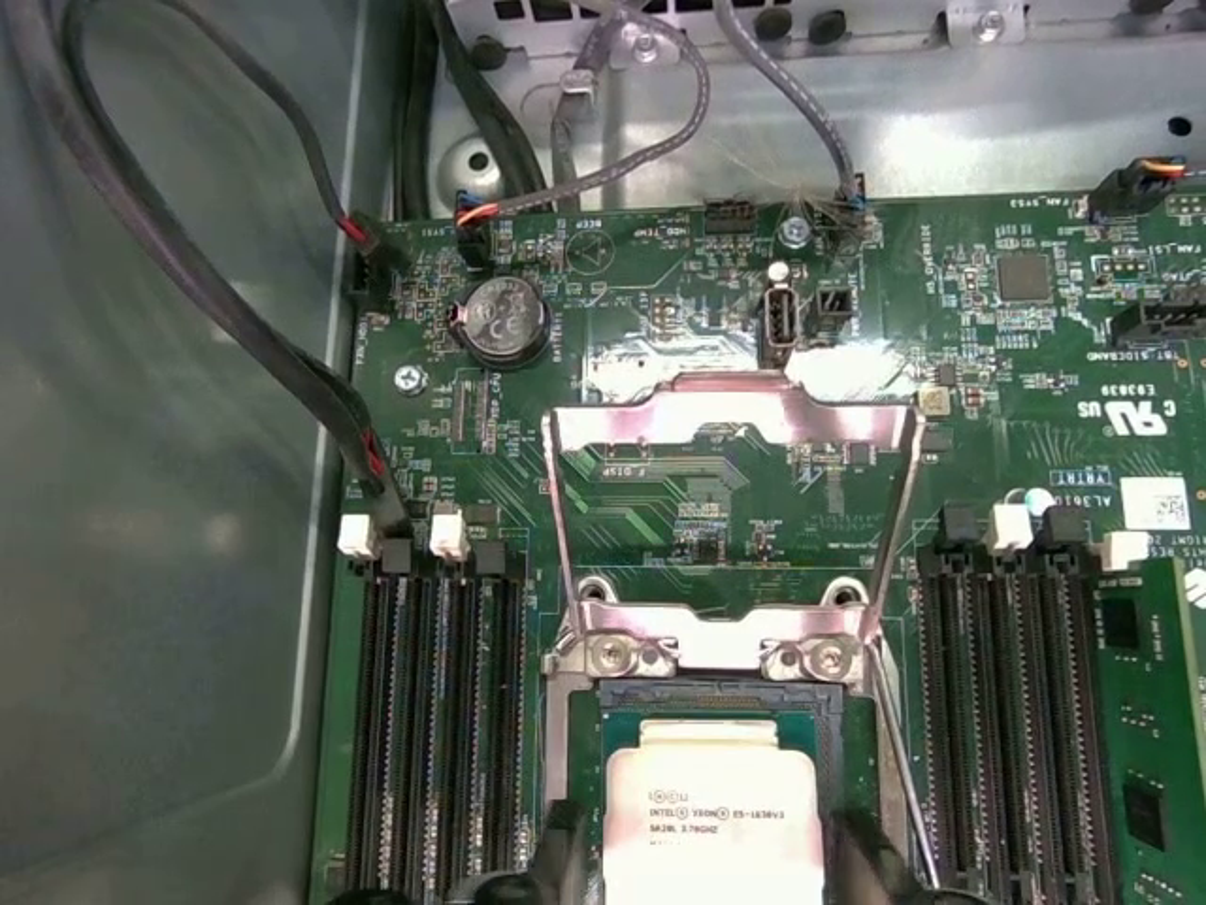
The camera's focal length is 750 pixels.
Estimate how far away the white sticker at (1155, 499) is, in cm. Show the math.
Actual span ~ 1.1 cm
Edges: (1155, 477), (1155, 528)
Span in pixels = 528 - 477 = 51 px
Distance = focal length * actual span / span in pixels = 750 * 1.1 / 51 = 16.2 cm
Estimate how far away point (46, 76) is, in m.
0.09
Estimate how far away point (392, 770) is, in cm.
16.5
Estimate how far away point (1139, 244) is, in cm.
17.2
